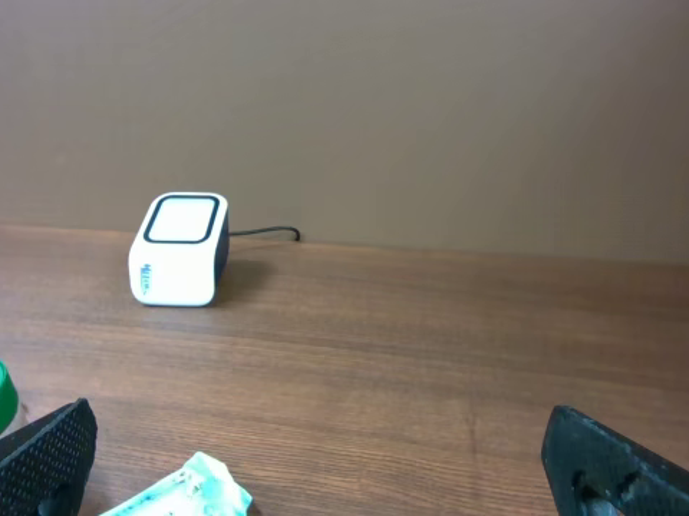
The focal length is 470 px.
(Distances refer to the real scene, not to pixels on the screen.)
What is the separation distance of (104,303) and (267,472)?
11.53 inches

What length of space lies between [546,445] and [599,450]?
2.0cm

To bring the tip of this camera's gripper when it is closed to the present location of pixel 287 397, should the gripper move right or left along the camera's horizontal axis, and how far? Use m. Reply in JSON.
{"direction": "left", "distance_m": 0.041}

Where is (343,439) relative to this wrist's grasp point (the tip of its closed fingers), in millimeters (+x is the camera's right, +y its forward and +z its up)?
(4, 240, -96)

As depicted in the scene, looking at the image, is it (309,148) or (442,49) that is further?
(309,148)

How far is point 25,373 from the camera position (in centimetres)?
38.3

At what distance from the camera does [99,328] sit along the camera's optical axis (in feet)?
1.465

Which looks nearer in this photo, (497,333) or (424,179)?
(497,333)

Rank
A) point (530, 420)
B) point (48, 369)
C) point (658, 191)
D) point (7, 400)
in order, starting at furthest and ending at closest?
point (658, 191) → point (48, 369) → point (530, 420) → point (7, 400)

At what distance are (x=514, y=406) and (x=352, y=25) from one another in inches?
17.11

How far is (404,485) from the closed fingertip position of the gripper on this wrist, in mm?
241

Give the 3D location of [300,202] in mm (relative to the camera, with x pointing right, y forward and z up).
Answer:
(-60, 631, 75)

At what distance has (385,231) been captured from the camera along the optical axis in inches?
25.20

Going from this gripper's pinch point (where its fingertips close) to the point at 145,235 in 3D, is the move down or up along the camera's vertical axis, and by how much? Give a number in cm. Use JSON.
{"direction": "up", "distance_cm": 5.8}

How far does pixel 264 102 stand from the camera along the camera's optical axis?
578mm

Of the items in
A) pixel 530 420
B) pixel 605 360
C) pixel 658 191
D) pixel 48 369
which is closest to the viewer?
pixel 530 420

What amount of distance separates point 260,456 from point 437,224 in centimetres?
40.3

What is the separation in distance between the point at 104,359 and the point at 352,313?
0.241m

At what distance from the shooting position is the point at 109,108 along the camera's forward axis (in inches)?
23.44

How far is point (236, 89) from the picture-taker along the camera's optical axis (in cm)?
57.3

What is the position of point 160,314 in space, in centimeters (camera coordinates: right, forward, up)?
(-19.1, 47.2, -5.9)

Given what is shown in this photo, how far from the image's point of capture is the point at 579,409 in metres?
0.377

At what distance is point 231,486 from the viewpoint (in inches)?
10.64

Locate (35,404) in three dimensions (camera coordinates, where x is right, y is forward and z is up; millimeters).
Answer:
(-241, 349, -115)

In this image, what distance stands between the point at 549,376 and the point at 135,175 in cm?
56.2

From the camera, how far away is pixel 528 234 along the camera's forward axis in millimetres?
625
